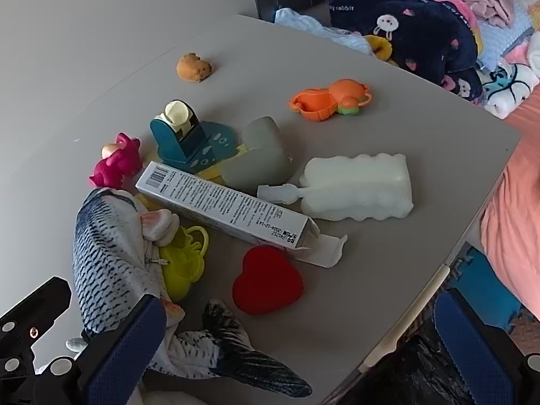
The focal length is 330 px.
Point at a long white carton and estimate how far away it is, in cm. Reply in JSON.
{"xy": [256, 221], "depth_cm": 22.5}
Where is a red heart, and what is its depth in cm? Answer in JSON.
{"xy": [268, 283], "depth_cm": 20.9}
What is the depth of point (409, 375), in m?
0.752
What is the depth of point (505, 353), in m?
0.069
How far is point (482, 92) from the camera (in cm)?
54.0
